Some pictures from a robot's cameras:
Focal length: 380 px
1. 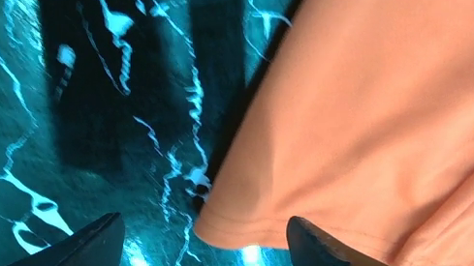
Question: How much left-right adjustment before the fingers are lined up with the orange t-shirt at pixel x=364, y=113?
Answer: 0.067 m right

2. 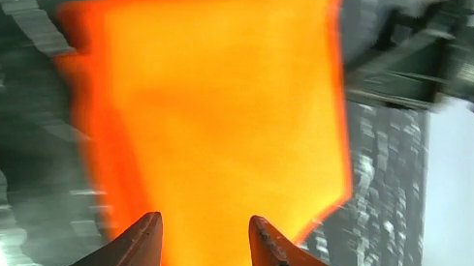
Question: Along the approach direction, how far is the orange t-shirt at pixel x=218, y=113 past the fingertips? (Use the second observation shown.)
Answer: Approx. 0.091 m

